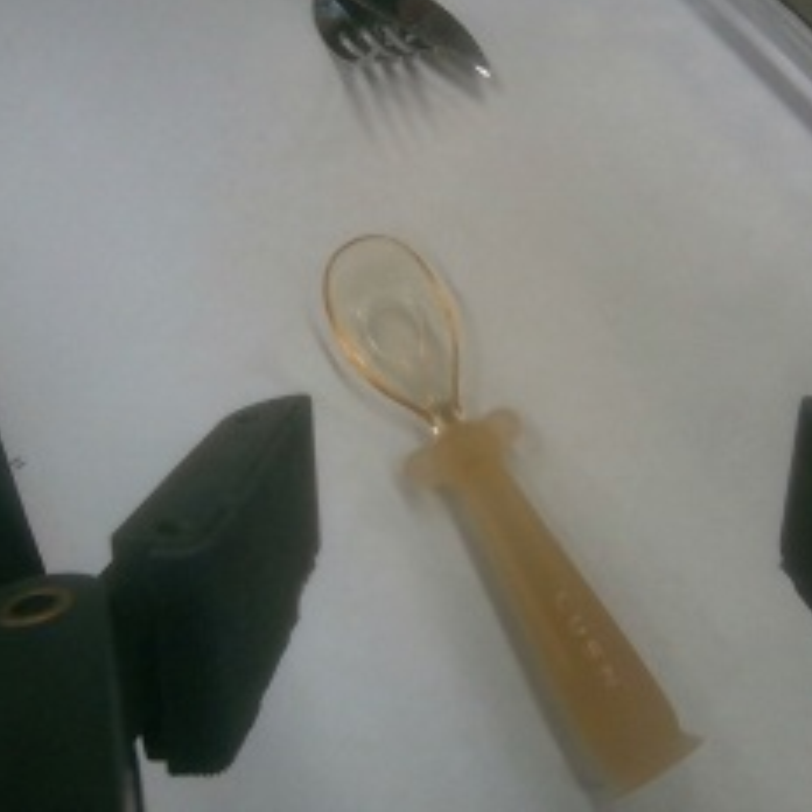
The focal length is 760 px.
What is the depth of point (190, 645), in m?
0.067
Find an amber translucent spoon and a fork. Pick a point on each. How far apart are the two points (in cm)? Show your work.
Amber translucent spoon: pixel (386, 299), depth ≈ 19.3 cm
Fork: pixel (376, 15), depth ≈ 23.0 cm
Offset across the image ≈ 9.1 cm
Depth offset = 23.0 − 19.3 = 3.7 cm
Distance = √(offset across the image² + depth offset²) = √(9.1² + 3.7²) = 9.8 cm
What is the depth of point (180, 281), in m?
0.194
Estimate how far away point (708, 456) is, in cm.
17.5
